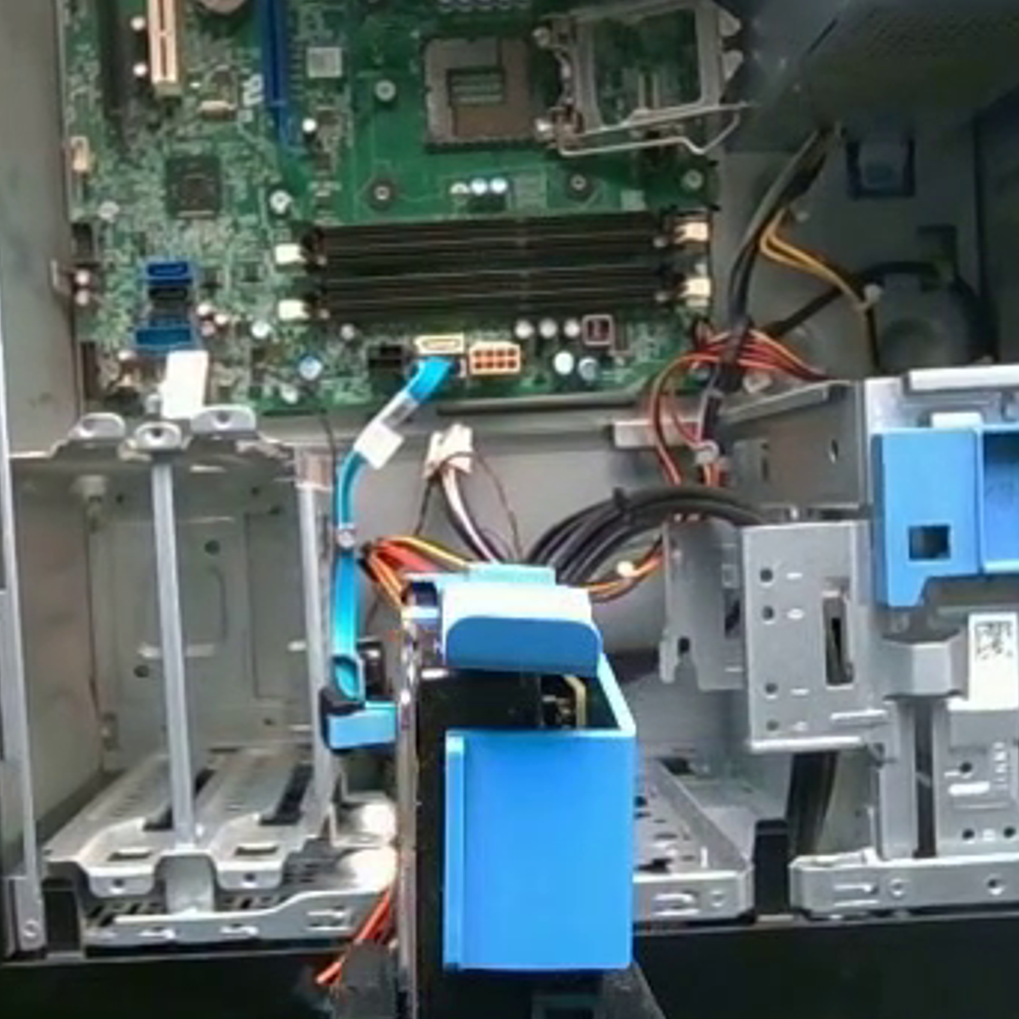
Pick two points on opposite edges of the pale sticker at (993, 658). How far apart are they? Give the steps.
True size ≈ 2.4 cm
Endpoints: (993, 616), (993, 708)
Apparent size = 708 − 616 = 92 px
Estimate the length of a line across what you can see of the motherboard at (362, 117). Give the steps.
True size ≈ 25.0 cm
Endpoints: (66, 117), (732, 117)
Apparent size = 732 − 66 = 666 px
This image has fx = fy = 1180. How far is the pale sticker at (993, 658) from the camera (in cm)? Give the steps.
Depth = focal length × true size / apparent size = 1180 × 2.4 / 92 = 30.8 cm
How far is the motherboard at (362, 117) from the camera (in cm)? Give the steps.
Depth = focal length × true size / apparent size = 1180 × 25.0 / 666 = 44.3 cm
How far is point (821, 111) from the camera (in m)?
0.414
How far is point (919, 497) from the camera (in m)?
0.299
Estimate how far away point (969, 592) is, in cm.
30.8
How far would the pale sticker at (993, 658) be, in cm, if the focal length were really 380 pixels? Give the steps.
Depth = focal length × true size / apparent size = 380 × 2.4 / 92 = 9.9 cm
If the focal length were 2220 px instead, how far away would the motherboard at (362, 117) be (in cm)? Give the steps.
Depth = focal length × true size / apparent size = 2220 × 25.0 / 666 = 83.3 cm
